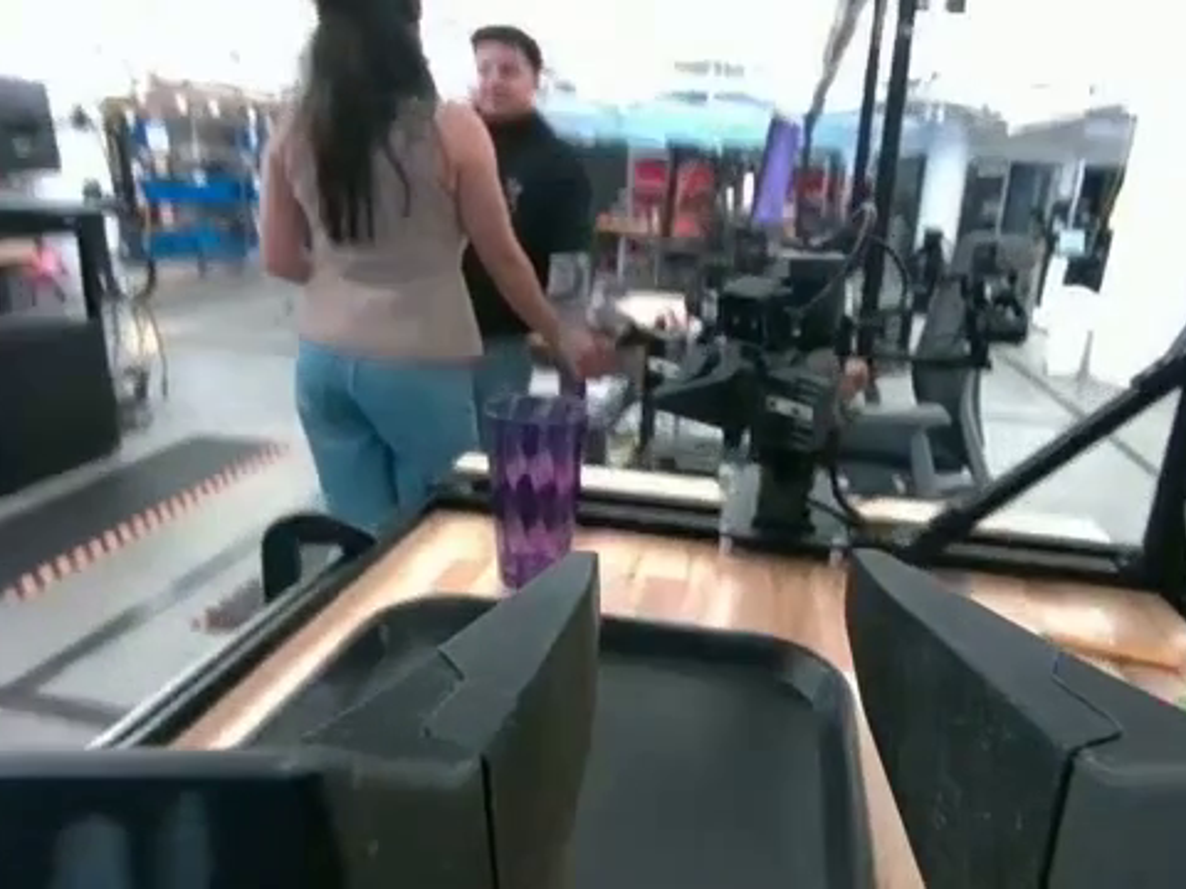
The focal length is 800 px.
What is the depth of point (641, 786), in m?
0.474
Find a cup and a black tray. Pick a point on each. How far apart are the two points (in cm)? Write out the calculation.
Cup: pixel (537, 423), depth ≈ 65.0 cm
Black tray: pixel (722, 786), depth ≈ 47.6 cm
Offset in the image plane ≈ 26.1 cm
Depth offset = 65.0 − 47.6 = 17.4 cm
Total distance = √(offset in the image plane² + depth offset²) = √(26.1² + 17.4²) = 31.4 cm
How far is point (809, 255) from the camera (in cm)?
67.2
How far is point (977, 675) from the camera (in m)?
0.072
